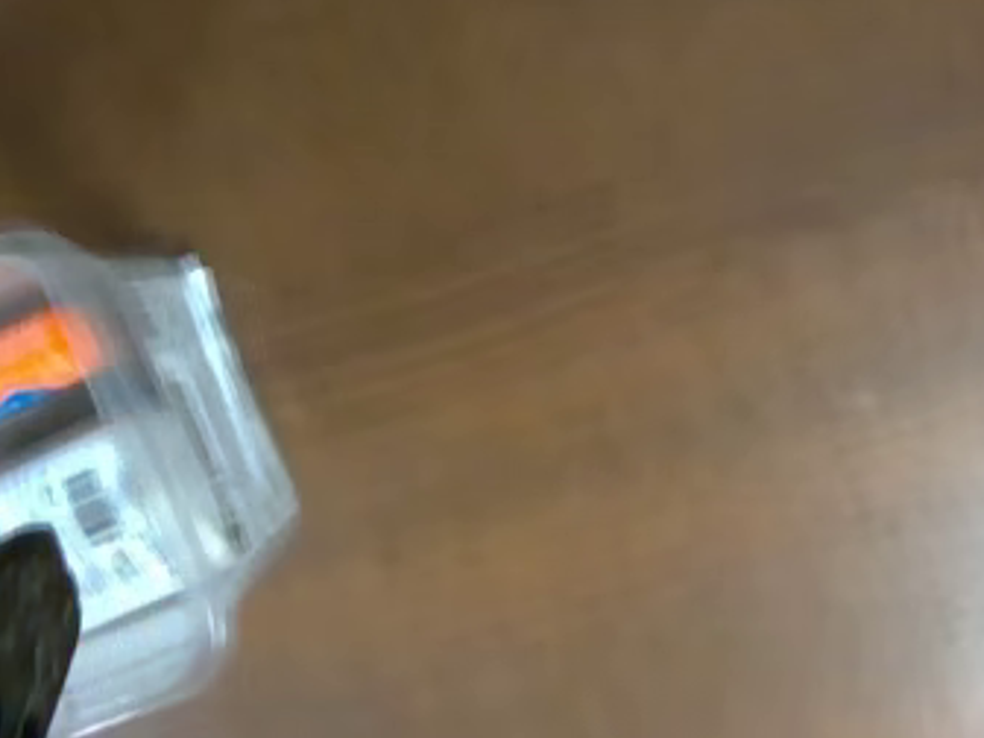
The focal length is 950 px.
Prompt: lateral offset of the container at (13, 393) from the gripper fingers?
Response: 17.9 centimeters left, roughly.

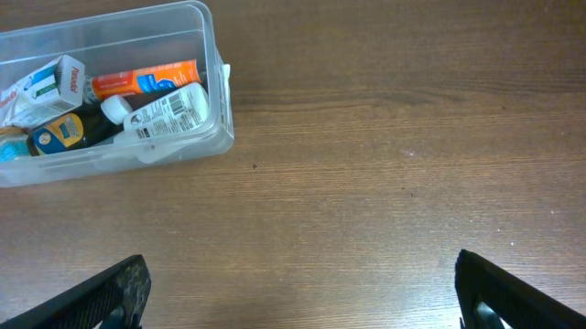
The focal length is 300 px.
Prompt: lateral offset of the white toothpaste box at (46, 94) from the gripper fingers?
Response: 25.4 centimeters left, roughly.

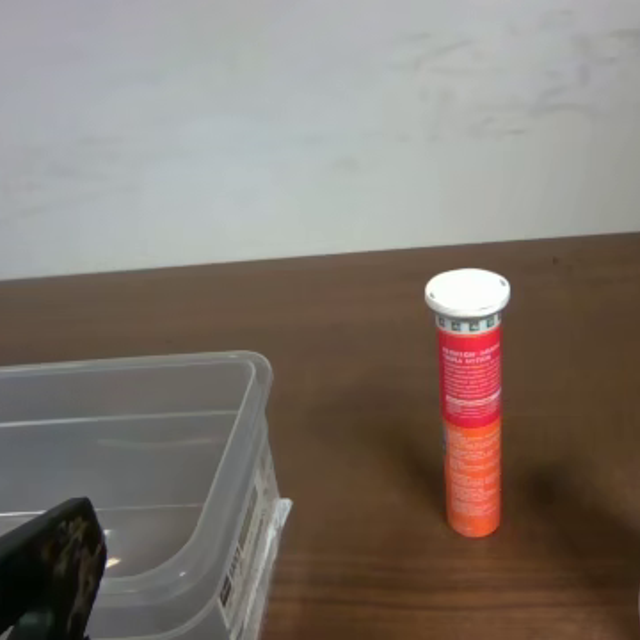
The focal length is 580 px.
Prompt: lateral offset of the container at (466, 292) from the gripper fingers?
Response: 3.5 centimeters right, roughly.

